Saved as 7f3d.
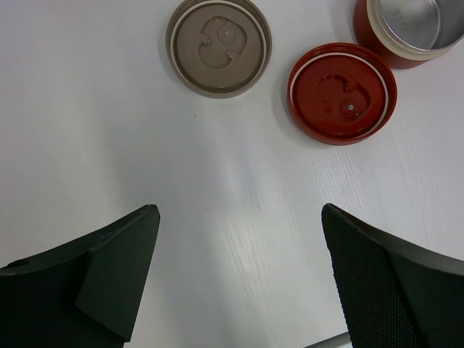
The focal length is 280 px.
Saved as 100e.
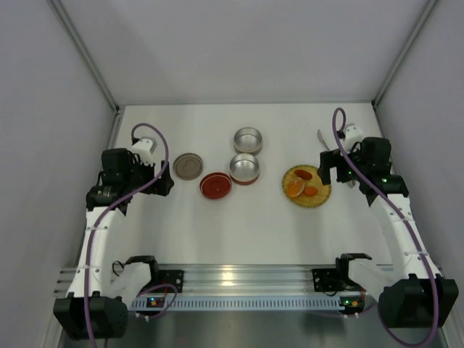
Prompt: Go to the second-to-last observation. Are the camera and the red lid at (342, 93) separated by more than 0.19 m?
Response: yep

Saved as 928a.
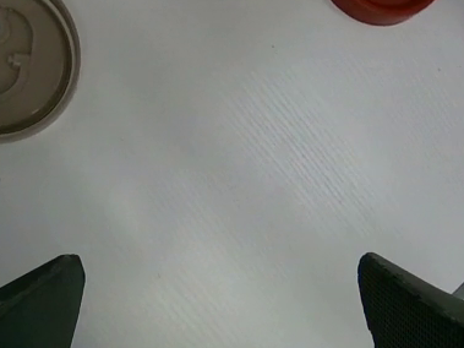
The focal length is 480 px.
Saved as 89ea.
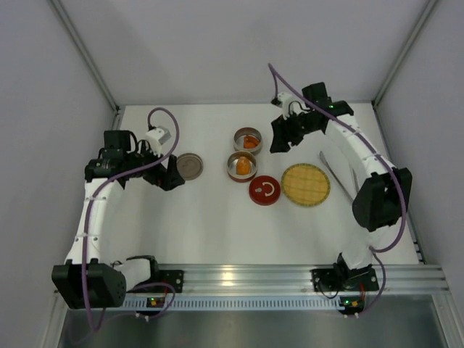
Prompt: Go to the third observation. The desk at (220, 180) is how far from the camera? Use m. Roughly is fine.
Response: 0.36

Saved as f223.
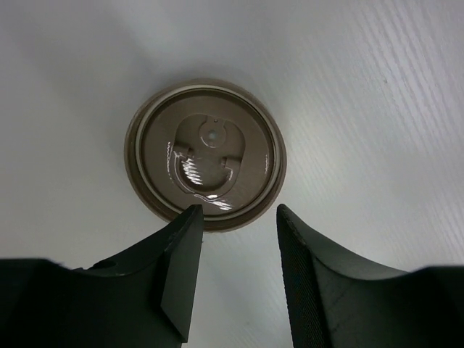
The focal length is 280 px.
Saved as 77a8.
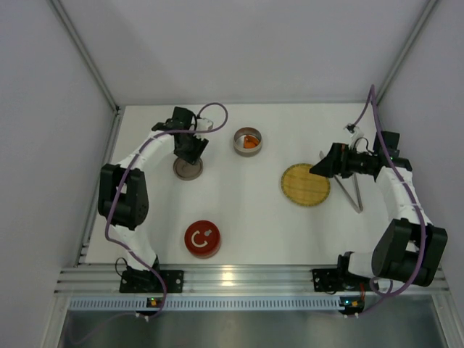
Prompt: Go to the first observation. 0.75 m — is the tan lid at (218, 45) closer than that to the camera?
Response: yep

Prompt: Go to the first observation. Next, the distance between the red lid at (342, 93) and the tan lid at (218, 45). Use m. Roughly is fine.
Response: 0.15

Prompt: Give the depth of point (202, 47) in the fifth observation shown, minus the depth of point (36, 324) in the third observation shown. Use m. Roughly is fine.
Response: 0.08

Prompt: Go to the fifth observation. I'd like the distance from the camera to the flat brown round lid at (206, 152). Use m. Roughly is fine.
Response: 0.21

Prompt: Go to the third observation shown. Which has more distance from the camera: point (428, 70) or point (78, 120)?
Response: point (428, 70)

